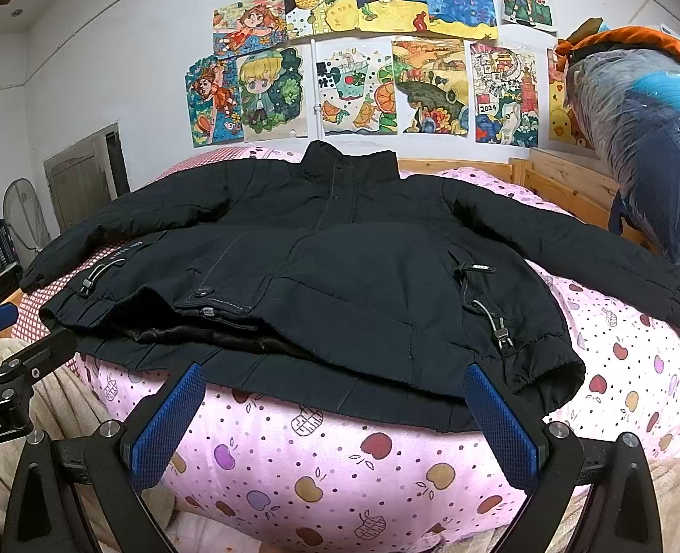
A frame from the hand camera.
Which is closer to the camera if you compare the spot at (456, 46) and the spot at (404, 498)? spot at (404, 498)
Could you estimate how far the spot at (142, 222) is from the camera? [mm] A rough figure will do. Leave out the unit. 465
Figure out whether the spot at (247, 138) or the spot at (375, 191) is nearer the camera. spot at (375, 191)
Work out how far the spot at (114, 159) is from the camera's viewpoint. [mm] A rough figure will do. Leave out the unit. 1129
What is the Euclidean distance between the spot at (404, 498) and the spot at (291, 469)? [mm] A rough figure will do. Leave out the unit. 86
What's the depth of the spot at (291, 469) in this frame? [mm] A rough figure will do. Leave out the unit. 195
